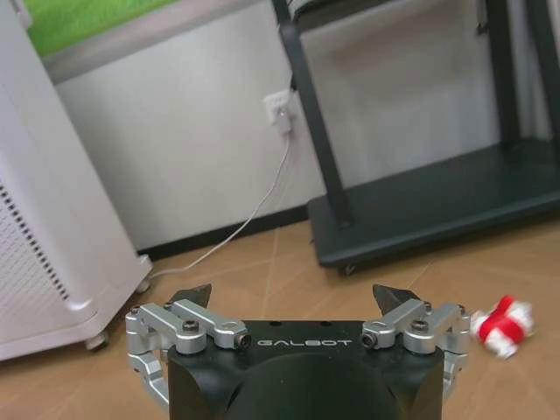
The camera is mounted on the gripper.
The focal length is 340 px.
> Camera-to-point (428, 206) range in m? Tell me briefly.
0.809 m from the camera.
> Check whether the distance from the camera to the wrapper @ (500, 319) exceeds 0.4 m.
Yes
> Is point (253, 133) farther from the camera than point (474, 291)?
Yes
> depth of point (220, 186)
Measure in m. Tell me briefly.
Close to 1.202 m.
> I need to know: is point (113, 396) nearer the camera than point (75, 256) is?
Yes
